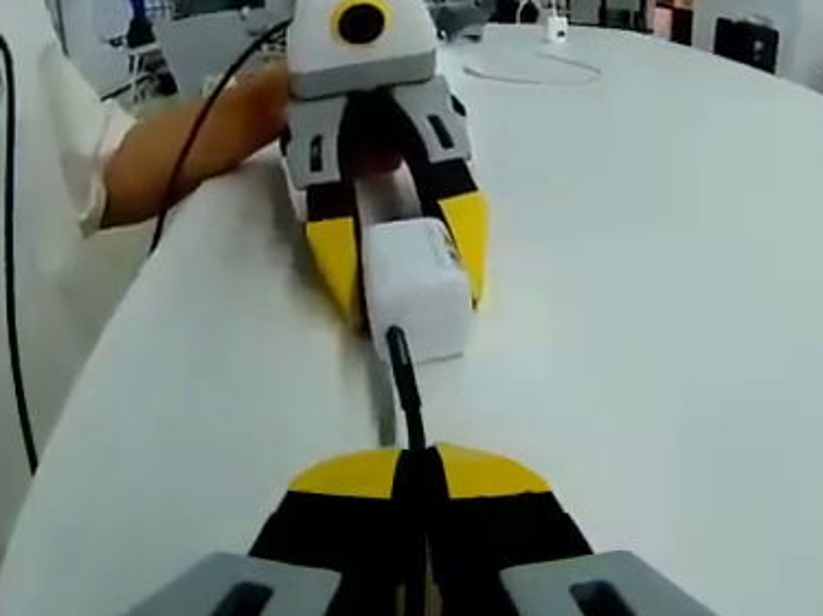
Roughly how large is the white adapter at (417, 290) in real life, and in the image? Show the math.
True size ≈ 5.6 cm
Edges: (407, 219), (427, 360)
Apparent size = √((427 - 407)² + (360 - 219)²) = 142 px
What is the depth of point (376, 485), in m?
0.09
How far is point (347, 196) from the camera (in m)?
0.21
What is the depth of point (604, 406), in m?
0.15
